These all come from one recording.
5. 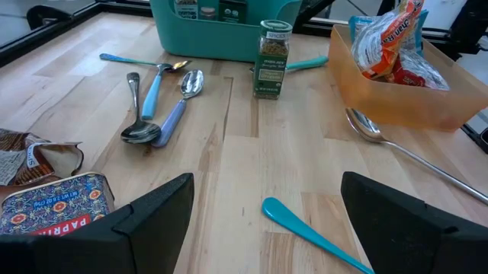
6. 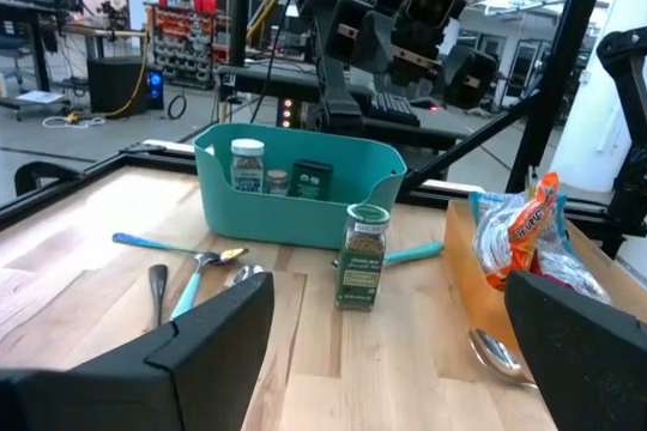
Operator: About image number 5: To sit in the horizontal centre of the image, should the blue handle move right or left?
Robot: right
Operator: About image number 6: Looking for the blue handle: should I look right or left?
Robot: right
